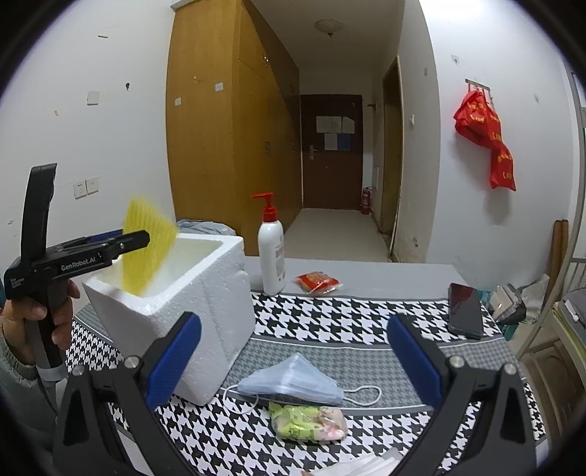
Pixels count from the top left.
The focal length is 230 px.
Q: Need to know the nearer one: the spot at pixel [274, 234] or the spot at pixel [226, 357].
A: spot at pixel [226, 357]
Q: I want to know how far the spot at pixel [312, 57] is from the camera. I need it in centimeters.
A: 246.3
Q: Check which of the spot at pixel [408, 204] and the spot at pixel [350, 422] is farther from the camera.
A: spot at pixel [408, 204]
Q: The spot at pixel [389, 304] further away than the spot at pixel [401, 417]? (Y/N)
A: Y.
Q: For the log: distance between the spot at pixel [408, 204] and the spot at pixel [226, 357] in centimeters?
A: 179.3
